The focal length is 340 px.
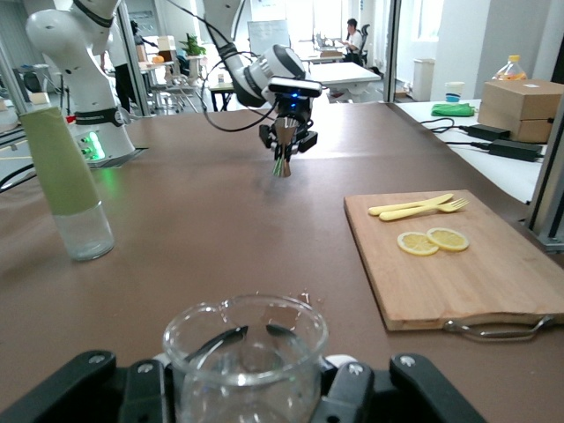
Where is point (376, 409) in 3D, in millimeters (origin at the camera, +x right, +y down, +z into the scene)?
(26, 56, 97)

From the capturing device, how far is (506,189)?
0.694m

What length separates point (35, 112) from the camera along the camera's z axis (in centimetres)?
45.3

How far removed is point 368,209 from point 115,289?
41.7 centimetres

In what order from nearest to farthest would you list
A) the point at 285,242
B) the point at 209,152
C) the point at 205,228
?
the point at 285,242
the point at 205,228
the point at 209,152

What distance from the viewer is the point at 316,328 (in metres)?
0.141

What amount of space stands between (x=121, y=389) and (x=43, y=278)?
0.526 metres

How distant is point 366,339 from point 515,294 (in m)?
0.187

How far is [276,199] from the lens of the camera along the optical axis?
71.4 centimetres

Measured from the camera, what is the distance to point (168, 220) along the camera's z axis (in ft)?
2.162

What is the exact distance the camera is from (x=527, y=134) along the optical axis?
3.047 ft

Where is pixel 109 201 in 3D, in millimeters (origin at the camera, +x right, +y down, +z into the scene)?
(-392, -27, 762)

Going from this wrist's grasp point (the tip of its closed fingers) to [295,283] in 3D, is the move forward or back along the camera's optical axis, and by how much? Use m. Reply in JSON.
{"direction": "forward", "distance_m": 0.304}

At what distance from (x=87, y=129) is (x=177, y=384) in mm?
1046

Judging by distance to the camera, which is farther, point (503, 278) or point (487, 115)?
point (487, 115)

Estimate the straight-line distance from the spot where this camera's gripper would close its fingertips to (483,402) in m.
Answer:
0.258

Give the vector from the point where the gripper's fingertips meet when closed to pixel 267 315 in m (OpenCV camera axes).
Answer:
(0.003, -0.012, -0.002)

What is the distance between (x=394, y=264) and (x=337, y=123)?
0.908 m

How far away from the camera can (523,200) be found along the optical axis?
64.3 cm

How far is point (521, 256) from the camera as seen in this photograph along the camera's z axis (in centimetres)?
45.7

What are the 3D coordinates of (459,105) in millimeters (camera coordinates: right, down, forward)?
(703, -433, 1357)

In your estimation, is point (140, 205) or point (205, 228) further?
point (140, 205)

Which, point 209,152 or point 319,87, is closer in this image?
point 319,87

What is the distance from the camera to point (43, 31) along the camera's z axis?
803 millimetres

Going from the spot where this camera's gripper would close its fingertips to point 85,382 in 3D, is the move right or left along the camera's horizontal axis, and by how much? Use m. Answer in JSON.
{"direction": "left", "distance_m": 0.049}

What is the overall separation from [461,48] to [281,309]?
3261mm

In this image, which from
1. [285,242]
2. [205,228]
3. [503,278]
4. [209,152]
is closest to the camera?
[503,278]
